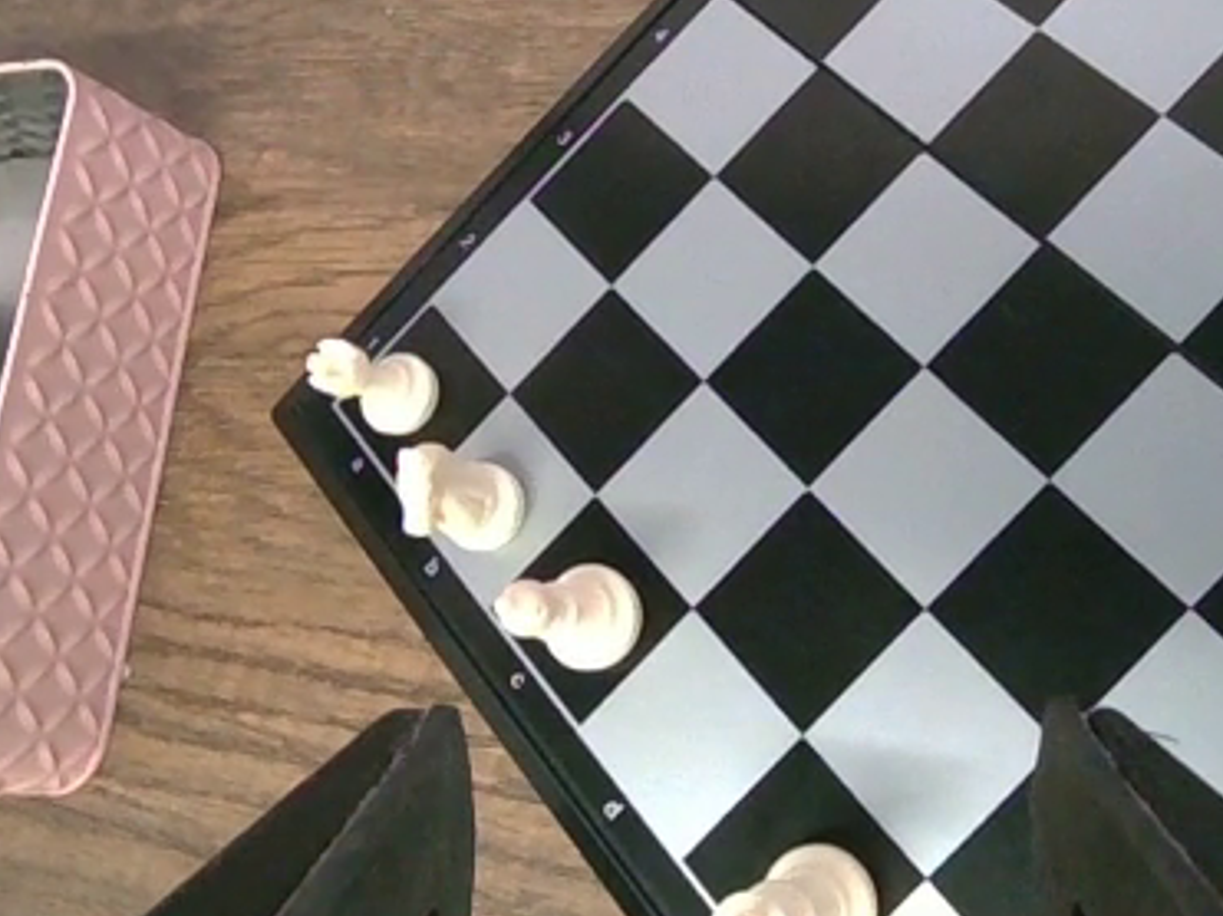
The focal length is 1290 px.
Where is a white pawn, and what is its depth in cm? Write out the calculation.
Location: (585, 614)
Edges: (551, 651), (594, 565)
Size in pixels = √((594 − 551)² + (651 − 565)²) = 96 px
Actual size ≈ 1.8 cm
Distance from the camera = focal length × actual size / size in pixels = 1290 × 1.8 / 96 = 24.2 cm
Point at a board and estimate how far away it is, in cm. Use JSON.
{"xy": [993, 301], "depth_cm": 24.1}
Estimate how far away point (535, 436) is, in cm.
26.8
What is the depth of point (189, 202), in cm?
33.5
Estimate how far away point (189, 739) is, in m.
0.297
